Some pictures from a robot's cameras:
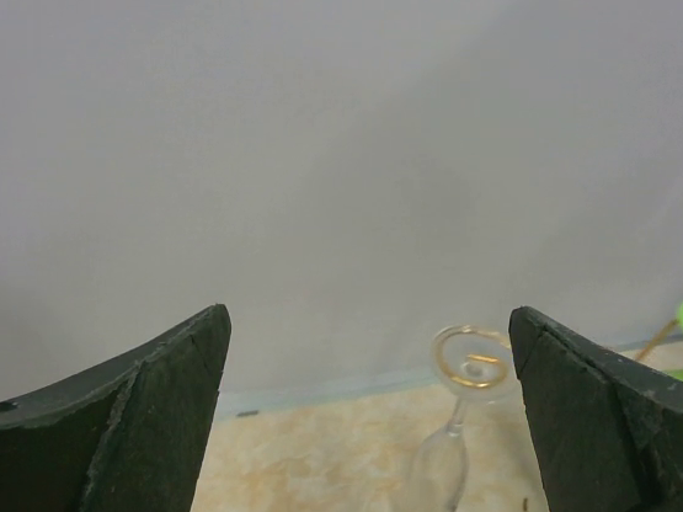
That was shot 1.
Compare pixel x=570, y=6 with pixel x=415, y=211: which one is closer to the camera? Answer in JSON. {"estimate": "pixel x=570, y=6"}
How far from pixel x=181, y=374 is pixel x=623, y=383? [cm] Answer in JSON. {"estimate_cm": 9.4}
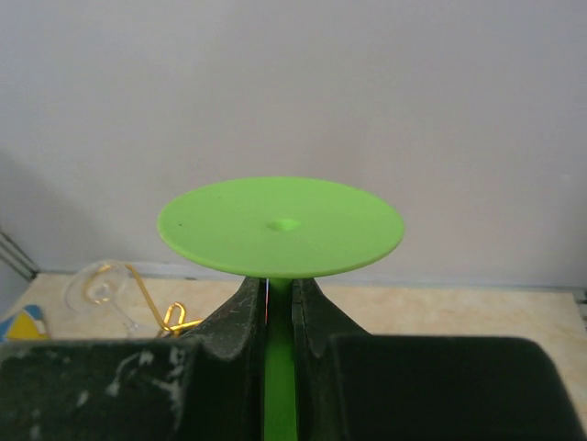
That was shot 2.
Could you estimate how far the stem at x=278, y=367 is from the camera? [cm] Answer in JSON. {"estimate_cm": 10.3}
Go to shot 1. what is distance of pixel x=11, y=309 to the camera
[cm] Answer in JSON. {"estimate_cm": 49.6}
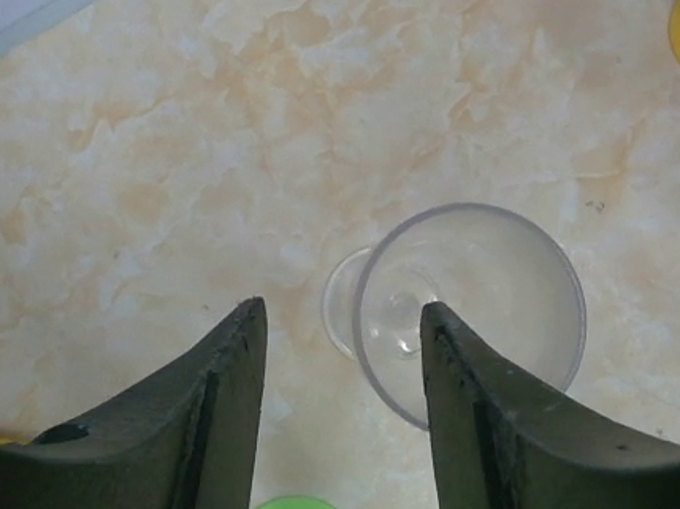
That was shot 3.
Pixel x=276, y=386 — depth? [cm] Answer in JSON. {"estimate_cm": 34.4}
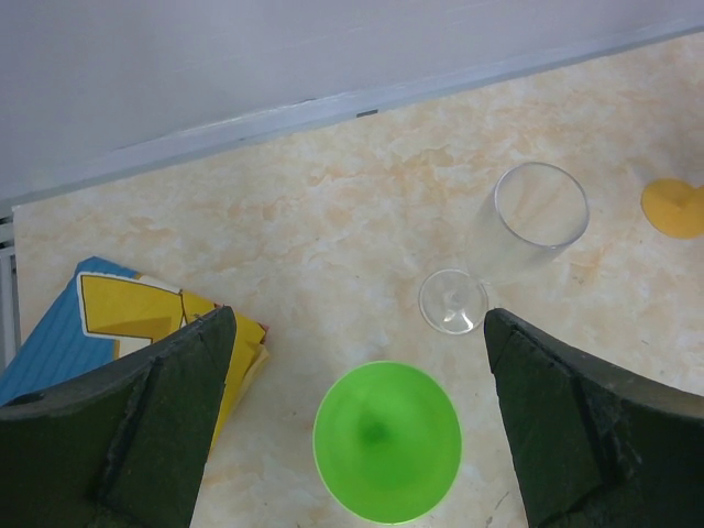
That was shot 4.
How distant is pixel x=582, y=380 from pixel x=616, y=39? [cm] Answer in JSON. {"estimate_cm": 64.0}
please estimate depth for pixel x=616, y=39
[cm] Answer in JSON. {"estimate_cm": 55.6}
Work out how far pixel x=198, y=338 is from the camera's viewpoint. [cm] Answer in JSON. {"estimate_cm": 11.9}
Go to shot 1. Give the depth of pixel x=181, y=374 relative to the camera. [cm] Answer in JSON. {"estimate_cm": 11.5}
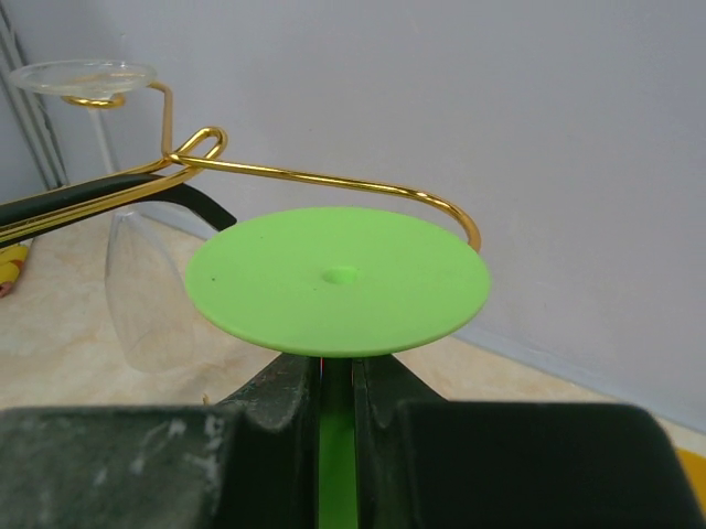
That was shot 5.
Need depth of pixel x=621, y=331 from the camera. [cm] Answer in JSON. {"estimate_cm": 41.8}
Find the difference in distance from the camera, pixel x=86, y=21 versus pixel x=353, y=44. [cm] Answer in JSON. {"estimate_cm": 16.3}
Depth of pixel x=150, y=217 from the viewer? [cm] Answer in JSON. {"estimate_cm": 68.0}
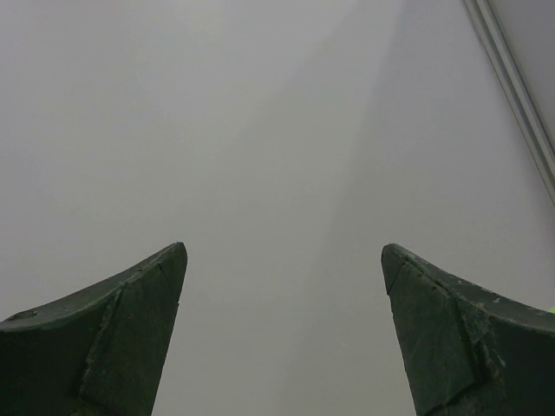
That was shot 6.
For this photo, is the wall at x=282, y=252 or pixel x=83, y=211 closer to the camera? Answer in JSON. {"estimate": "pixel x=83, y=211"}
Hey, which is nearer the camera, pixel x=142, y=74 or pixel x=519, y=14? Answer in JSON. {"estimate": "pixel x=142, y=74"}
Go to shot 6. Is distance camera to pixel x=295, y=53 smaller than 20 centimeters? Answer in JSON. {"estimate": false}
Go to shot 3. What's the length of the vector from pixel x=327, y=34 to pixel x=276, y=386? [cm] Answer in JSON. {"estimate_cm": 20.4}
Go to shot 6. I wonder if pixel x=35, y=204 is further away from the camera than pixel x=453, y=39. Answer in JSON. {"estimate": false}
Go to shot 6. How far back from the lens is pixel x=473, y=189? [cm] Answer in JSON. {"estimate_cm": 60.0}
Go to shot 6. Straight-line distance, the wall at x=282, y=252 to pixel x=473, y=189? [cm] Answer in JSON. {"estimate_cm": 38.6}
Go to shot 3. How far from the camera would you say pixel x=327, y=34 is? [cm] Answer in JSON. {"estimate_cm": 35.8}
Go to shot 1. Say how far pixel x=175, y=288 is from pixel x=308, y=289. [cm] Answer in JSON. {"estimate_cm": 14.1}
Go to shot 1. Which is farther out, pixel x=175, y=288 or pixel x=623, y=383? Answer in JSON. {"estimate": "pixel x=175, y=288"}
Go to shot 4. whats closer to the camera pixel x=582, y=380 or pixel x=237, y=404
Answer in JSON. {"estimate": "pixel x=582, y=380"}
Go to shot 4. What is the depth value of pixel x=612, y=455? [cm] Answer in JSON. {"estimate_cm": 7.4}
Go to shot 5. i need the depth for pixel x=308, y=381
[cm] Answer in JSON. {"estimate_cm": 9.1}
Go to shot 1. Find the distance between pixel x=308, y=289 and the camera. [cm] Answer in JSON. {"estimate_cm": 54.6}
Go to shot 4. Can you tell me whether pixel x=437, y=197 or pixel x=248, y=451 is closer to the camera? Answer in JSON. {"estimate": "pixel x=248, y=451"}
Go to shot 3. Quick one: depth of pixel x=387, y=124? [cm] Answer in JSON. {"estimate_cm": 35.6}
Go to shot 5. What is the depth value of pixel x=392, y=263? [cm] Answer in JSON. {"estimate_cm": 11.6}
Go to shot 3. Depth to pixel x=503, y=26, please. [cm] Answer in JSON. {"estimate_cm": 36.1}
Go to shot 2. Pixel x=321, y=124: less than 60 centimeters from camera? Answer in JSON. {"estimate": true}
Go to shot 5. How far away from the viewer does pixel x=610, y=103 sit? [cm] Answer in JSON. {"estimate_cm": 33.3}
